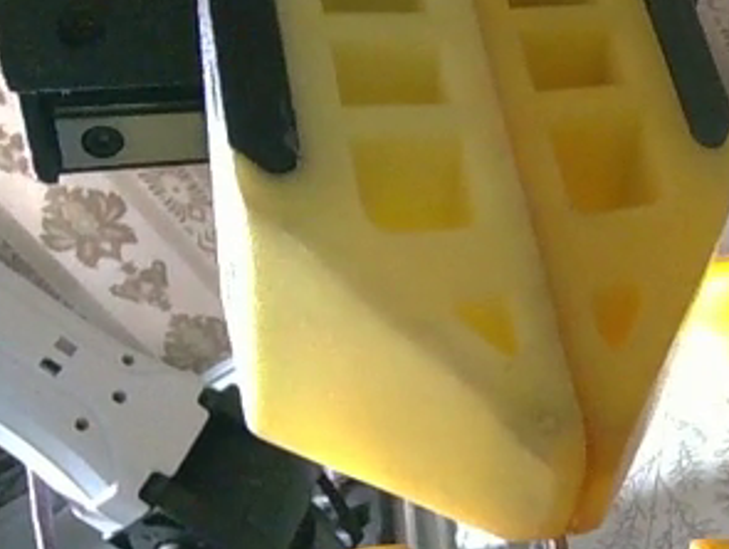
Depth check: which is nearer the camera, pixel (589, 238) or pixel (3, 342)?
pixel (589, 238)
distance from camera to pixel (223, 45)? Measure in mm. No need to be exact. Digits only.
90
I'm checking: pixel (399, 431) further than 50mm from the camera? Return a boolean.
True
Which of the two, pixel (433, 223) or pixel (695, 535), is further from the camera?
pixel (695, 535)
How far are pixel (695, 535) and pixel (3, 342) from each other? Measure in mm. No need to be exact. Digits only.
307
